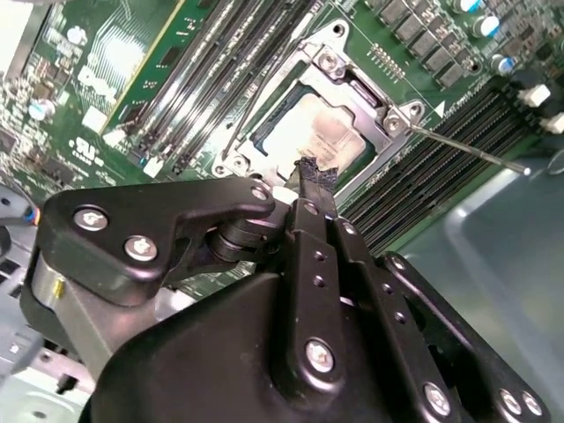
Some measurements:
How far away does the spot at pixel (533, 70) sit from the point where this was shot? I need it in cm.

About 15 centimetres.

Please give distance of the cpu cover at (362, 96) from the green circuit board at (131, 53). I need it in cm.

About 11 centimetres.

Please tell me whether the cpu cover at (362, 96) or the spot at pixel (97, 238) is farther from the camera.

The cpu cover at (362, 96).

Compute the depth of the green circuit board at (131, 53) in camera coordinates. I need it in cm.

About 17 centimetres.

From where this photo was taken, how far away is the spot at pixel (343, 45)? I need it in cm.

About 16 centimetres.

